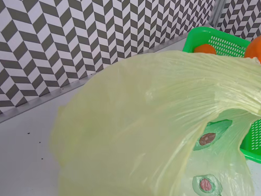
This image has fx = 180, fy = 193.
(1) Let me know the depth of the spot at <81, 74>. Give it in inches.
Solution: 20 in
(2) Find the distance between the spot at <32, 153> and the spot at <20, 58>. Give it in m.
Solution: 0.18 m
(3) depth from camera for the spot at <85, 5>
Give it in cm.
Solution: 40 cm
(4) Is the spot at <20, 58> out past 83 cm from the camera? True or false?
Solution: false
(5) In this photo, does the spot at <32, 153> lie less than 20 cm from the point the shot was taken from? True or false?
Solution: false
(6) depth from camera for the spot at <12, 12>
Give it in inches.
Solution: 14 in
